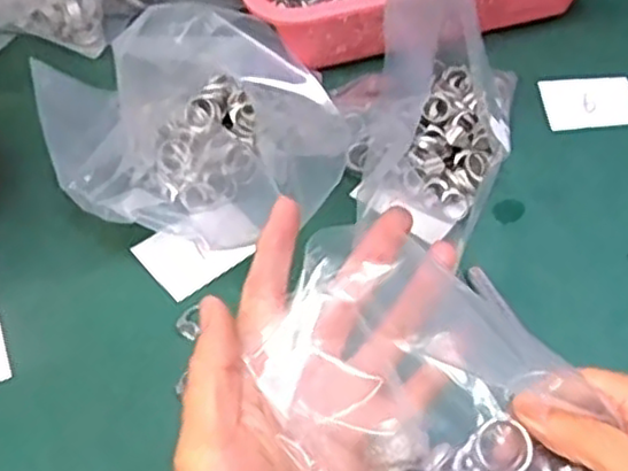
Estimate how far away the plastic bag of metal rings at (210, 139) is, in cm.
53.8
